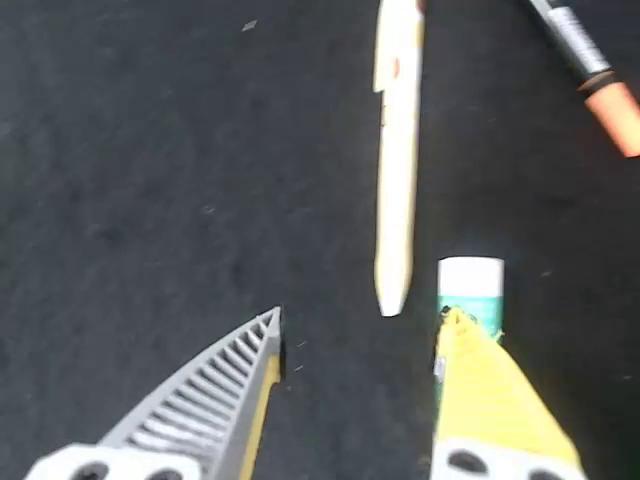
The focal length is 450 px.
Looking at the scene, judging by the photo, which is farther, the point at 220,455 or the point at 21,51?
the point at 21,51

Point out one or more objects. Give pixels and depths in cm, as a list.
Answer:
- yellow pen (397, 180): 18.1 cm
- glue stick (470, 290): 15.8 cm
- orange pen (590, 81): 16.8 cm

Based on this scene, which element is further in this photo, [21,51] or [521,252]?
[21,51]

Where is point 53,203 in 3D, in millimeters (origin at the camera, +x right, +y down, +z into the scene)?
(-126, -16, 226)

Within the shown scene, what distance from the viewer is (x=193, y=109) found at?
0.695 feet

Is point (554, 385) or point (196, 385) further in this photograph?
point (554, 385)

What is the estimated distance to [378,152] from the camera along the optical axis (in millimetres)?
187

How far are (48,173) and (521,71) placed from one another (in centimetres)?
22.2

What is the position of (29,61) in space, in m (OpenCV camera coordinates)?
(-0.149, -0.093, 0.243)

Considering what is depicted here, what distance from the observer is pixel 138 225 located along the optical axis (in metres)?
0.212

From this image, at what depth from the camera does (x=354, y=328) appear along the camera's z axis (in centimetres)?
18.1

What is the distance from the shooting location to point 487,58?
18.2 centimetres

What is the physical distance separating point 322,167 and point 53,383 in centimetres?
16.1

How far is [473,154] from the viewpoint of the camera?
7.01 inches

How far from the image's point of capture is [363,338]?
18.0 centimetres

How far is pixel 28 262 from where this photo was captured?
227mm

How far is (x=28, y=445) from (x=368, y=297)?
17.6 centimetres

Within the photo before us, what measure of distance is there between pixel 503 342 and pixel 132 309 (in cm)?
15.6
